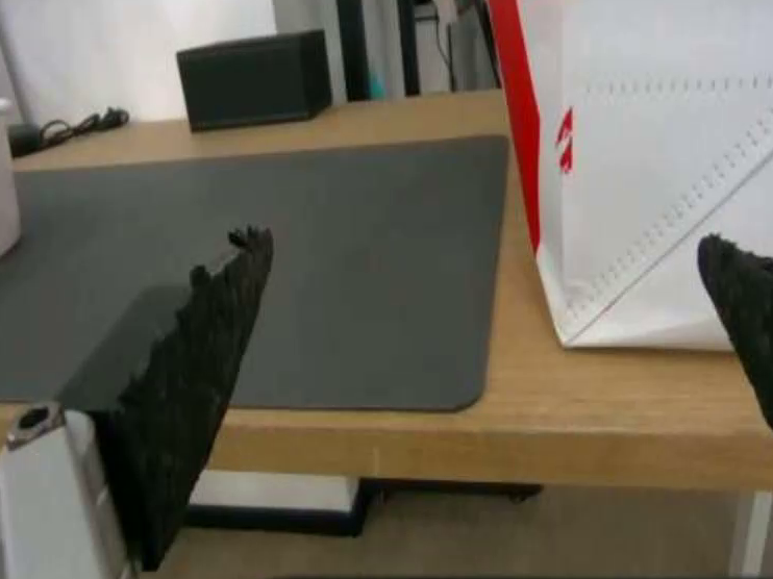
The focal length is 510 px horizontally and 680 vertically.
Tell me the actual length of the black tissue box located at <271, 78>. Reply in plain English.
227 mm.
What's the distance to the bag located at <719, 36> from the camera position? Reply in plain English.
It's 202 mm away.
